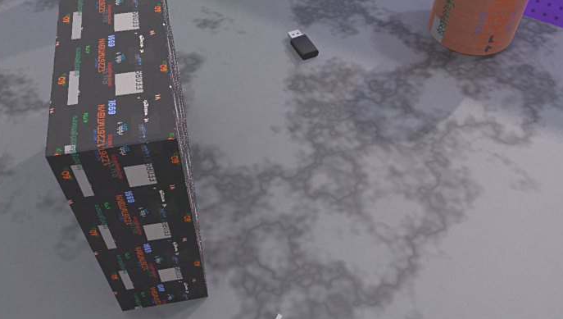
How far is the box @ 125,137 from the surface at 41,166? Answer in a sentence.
It's about 238 millimeters.
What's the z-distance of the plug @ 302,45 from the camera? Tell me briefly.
Maybe 536 millimeters.
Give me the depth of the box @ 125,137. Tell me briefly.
Approximately 246 millimeters.
